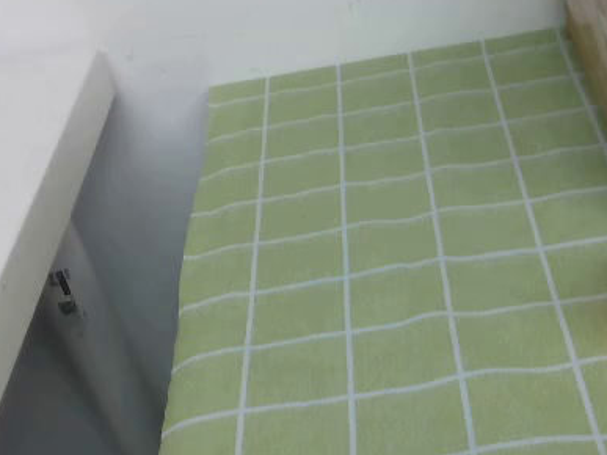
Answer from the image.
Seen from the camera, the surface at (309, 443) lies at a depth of 0.379 m.
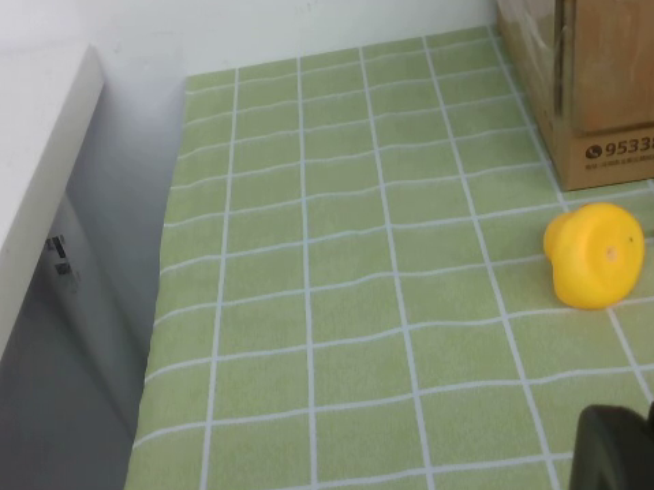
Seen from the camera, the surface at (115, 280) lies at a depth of 0.754 m.
